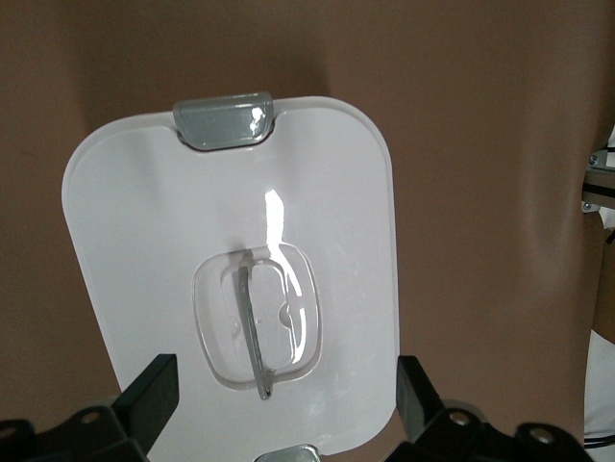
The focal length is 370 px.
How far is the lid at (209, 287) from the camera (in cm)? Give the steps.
True span ≈ 23.7 cm
Opposite edges: (91, 301), (396, 267)
Span in the image = sqrt((396 - 91)^2 + (301 - 267)^2) = 307 px
Distance from the camera = focal length * true span / span in the image = 370 * 23.7 / 307 = 28.6 cm
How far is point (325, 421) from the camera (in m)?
0.348
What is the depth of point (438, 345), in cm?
52.4
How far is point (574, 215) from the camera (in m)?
0.489
